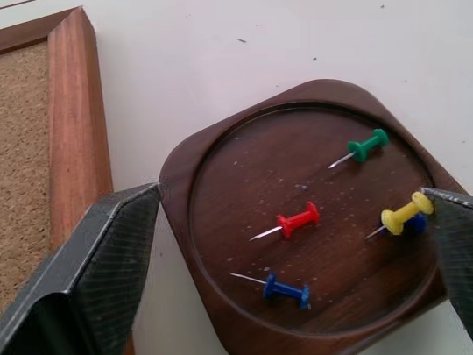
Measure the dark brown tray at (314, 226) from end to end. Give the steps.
Physical span ≈ 9.9 cm
Edges: (194, 283), (442, 167)
Span in the image = √((442 − 194)² + (283 − 167)²) = 274 px
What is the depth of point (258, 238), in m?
0.120
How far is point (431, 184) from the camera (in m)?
0.124
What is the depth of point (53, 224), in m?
0.123
